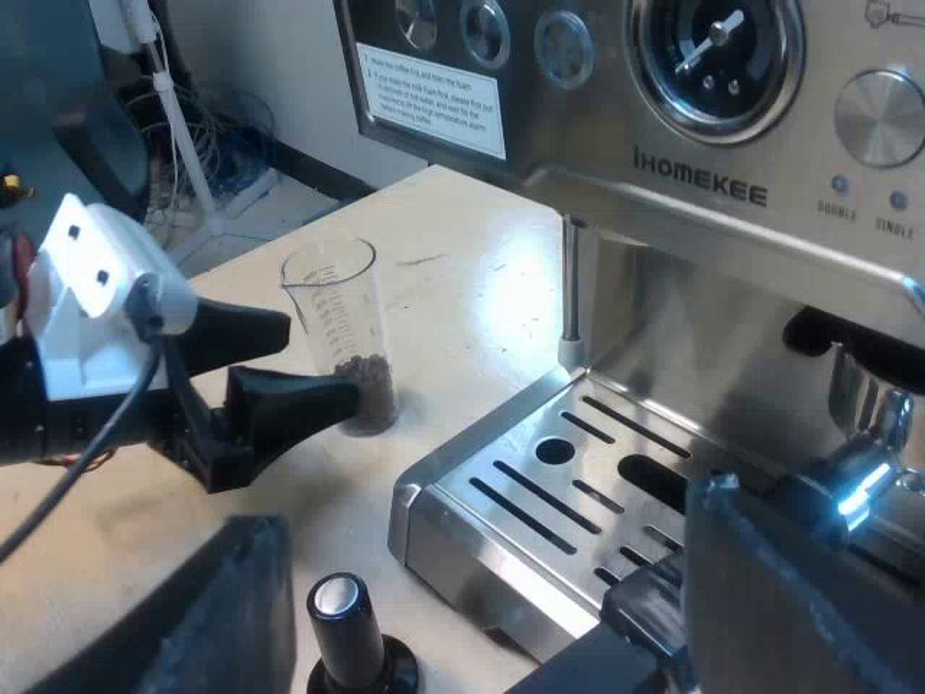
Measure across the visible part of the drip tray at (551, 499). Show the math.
Physical span ≈ 13.4 cm
Opposite edges: (457, 609), (633, 402)
Span in pixels = √((633 - 457)² + (609 - 402)²) = 272 px
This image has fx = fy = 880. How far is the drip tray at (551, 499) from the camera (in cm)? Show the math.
Depth = focal length × physical span / span in pixels = 880 × 13.4 / 272 = 43.4 cm
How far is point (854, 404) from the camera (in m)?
0.270
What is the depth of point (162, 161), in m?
2.321
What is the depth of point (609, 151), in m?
0.233
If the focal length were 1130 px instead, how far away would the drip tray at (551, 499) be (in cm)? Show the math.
Depth = focal length × physical span / span in pixels = 1130 × 13.4 / 272 = 55.7 cm
